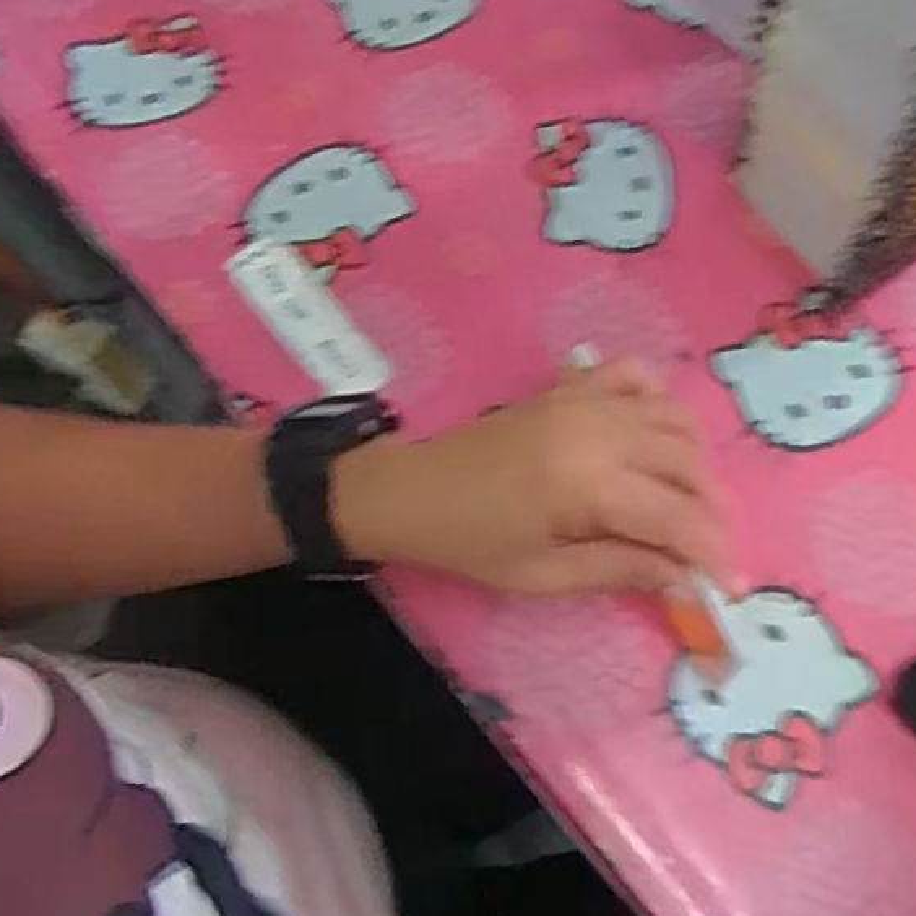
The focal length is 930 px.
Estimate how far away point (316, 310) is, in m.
0.454
